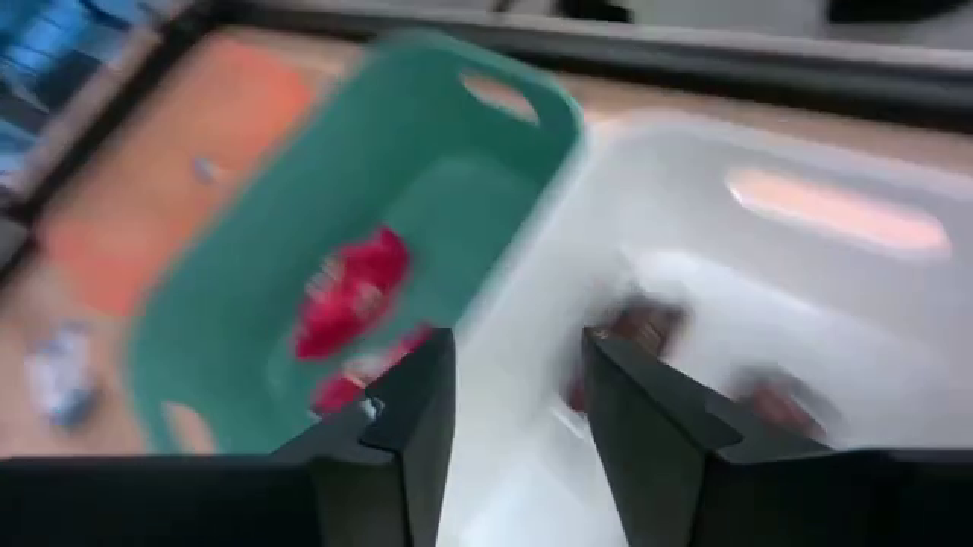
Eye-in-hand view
Right or left: which way to slide the gripper toward the white plastic bin @ (801, 237)?
right
In gripper-forward terms, how far away is the white plastic bin @ (801, 237) from the tips, in centimetres? A rough figure will do. Just the number.
6
